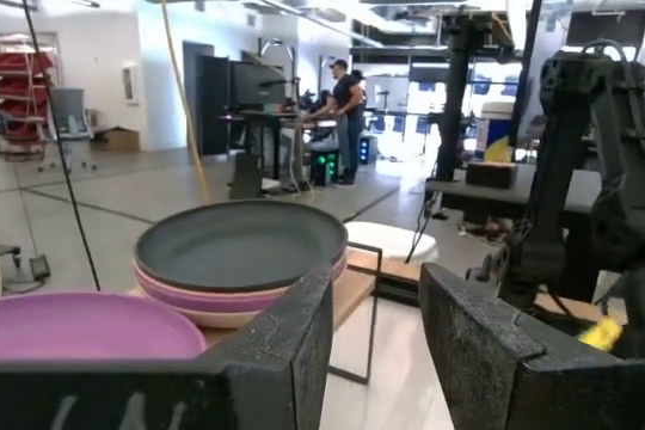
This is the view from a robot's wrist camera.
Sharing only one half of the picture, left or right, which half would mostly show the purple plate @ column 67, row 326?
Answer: left
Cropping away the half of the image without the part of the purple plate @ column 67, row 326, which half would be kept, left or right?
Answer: left
